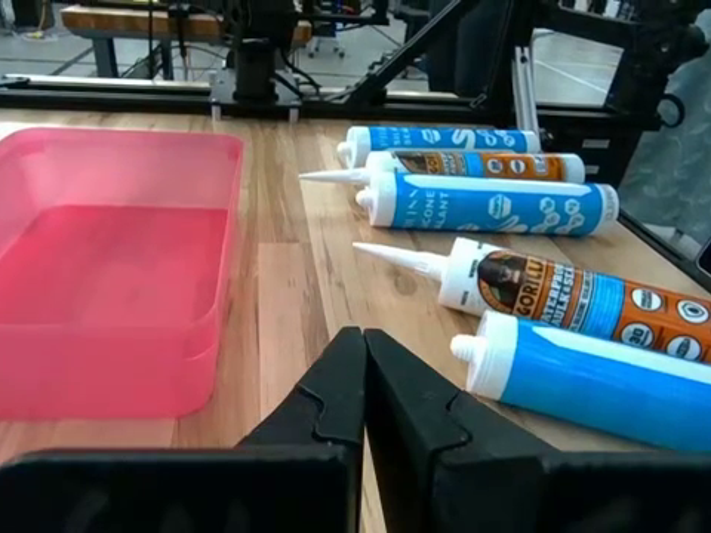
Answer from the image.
Question: Which of the caulk tube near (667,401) or the white cap near (422,261) survives longer if the picture is cropped upward from its bottom?
Answer: the white cap

Question: Which way would a fan aimed from the caulk tube at the white cap near (422,261) push the air, right or left as seen by the camera?
Answer: left

Question: With columns numbered from the left edge, is the column shift that would bring the caulk tube to the centre positive or negative?
Answer: negative

